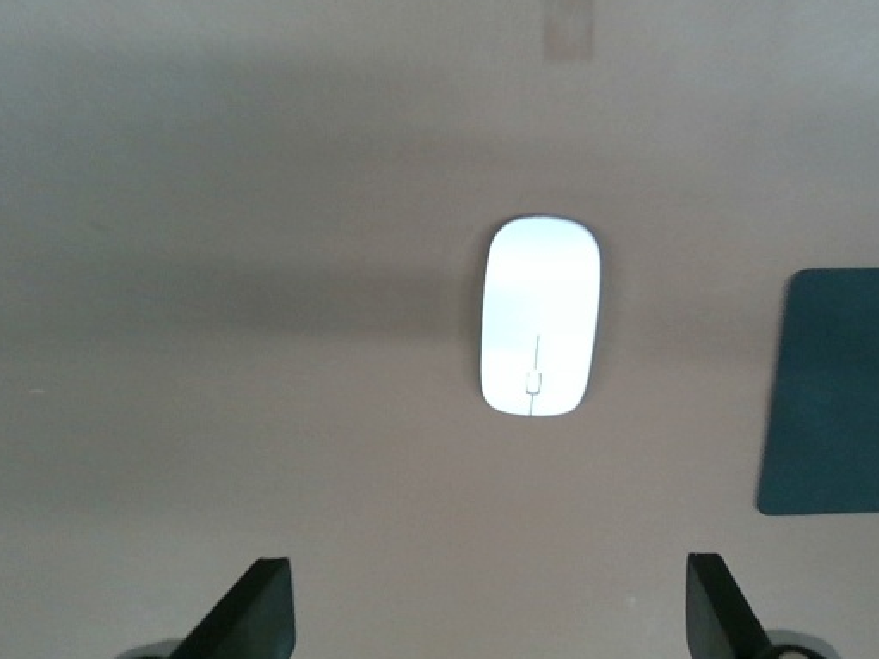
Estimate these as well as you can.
the mouse at pixel x=542, y=274 lateral offset from jaws (centimeters; count right as positive) ... 1.4
end effector to the mouse at pixel x=542, y=274 axial (centimeters) ... 18.0
Wrist camera up/down from the gripper's centerline toward the mouse at pixel x=542, y=274 ... up
